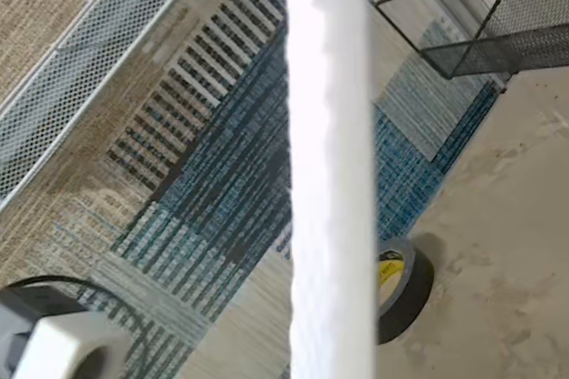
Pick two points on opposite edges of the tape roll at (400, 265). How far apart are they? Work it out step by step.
Actual size ≈ 8.9 cm
Edges: (405, 239), (405, 329)
Size in pixels = 329 - 239 = 90 px
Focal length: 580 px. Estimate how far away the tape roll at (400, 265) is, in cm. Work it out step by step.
Distance = focal length * actual size / size in pixels = 580 * 8.9 / 90 = 57.4 cm
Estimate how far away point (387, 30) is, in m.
0.714
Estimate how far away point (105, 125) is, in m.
0.615
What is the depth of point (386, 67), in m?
0.723
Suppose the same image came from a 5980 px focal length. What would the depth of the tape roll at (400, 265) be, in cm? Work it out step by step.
Distance = focal length * actual size / size in pixels = 5980 * 8.9 / 90 = 591.4 cm
